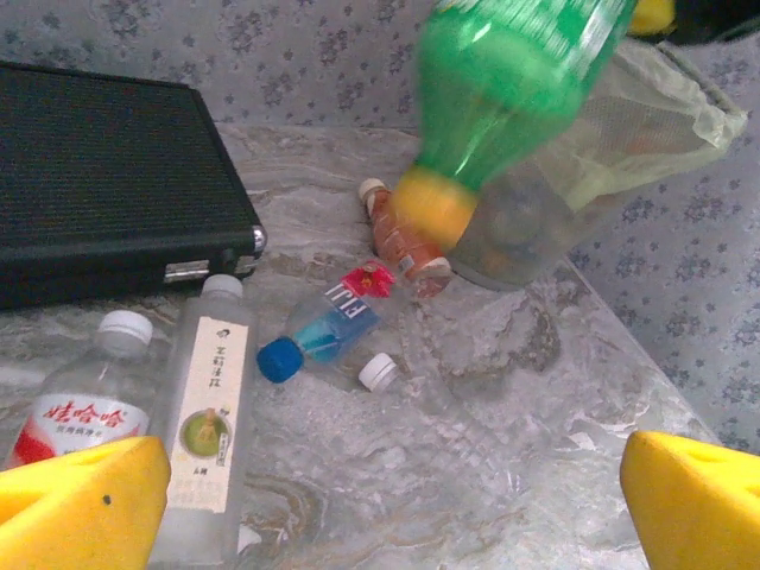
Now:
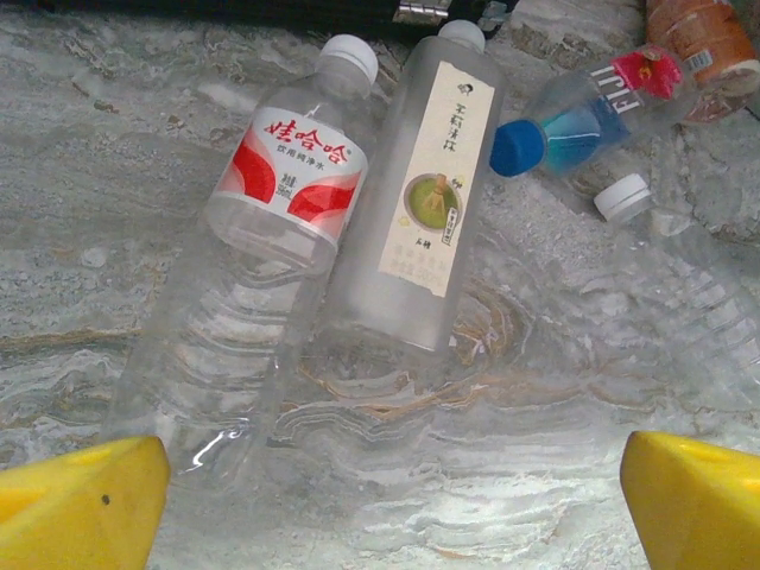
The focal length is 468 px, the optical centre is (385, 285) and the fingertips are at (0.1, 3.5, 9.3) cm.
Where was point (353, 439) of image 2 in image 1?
out of view
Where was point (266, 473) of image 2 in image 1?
out of view
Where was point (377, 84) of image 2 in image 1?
[159, 331]
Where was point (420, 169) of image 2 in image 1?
[191, 409]
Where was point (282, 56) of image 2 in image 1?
[66, 327]
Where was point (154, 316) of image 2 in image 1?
out of view
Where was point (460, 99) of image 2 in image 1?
[219, 343]
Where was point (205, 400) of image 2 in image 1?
out of view
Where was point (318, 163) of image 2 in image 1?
[97, 432]
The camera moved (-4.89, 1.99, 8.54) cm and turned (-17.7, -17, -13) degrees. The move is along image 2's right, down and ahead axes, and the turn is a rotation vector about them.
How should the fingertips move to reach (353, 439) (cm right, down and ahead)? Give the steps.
In image 1: out of view, so can't triangulate
Estimated depth ≈ 23.7 cm
Right of the camera = (x − centre x) × depth ÷ focal length = (353 − 385) × 23.7 ÷ 468 = -1.6 cm
Down from the camera = (y − centre y) × depth ÷ focal length = (439 − 285) × 23.7 ÷ 468 = 7.8 cm
From the fingertips = (right, down, depth) − fingertips = (-1.6, 7.8, 23.7) − (0.1, 3.5, 9.3) = (-1.7, 4.3, 14.4) cm
Would the fingertips close on that exact spot? no
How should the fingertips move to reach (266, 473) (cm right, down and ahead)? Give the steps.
In image 1: out of view, so can't triangulate
Estimated depth ≈ 22.1 cm
Right of the camera = (x − centre x) × depth ÷ focal length = (266 − 385) × 22.1 ÷ 468 = -5.6 cm
Down from the camera = (y − centre y) × depth ÷ focal length = (473 − 285) × 22.1 ÷ 468 = 8.9 cm
From the fingertips = (right, down, depth) − fingertips = (-5.6, 8.9, 22.1) − (0.1, 3.5, 9.3) = (-5.7, 5.4, 12.8) cm
Would the fingertips close on that exact spot? no
